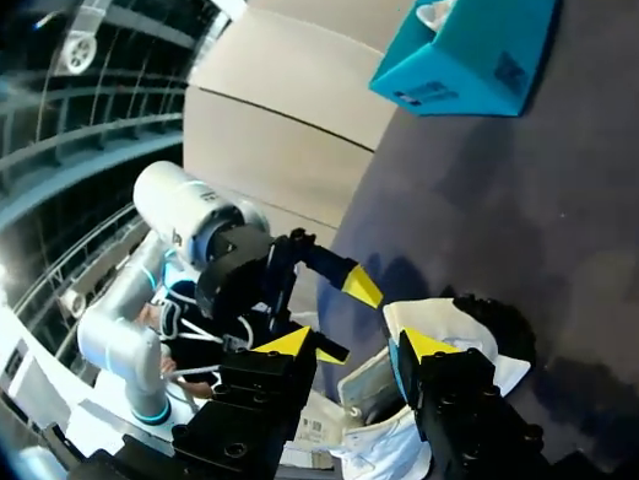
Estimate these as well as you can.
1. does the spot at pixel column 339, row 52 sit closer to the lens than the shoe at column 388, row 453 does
No
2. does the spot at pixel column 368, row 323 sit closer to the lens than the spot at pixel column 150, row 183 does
No
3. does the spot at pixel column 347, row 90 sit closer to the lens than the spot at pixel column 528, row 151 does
No
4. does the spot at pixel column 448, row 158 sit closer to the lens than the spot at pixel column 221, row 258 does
No
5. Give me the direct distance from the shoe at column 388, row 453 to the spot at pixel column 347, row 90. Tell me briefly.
My estimate is 166.6 cm.
